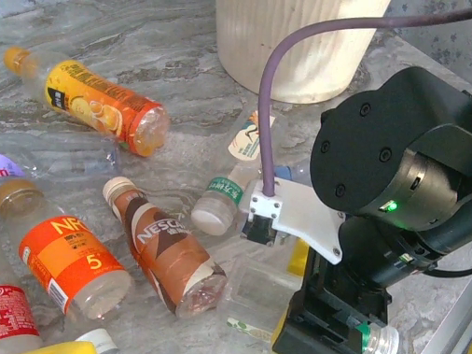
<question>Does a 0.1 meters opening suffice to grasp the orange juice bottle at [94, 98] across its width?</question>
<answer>Yes.</answer>
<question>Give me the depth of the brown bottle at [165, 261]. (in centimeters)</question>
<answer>About 31 centimeters.</answer>
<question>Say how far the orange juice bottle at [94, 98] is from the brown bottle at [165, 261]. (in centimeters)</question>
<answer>About 21 centimeters.</answer>
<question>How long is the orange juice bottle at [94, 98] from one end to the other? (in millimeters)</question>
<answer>About 212 millimeters.</answer>
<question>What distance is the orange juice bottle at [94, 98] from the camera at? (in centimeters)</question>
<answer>About 39 centimeters.</answer>
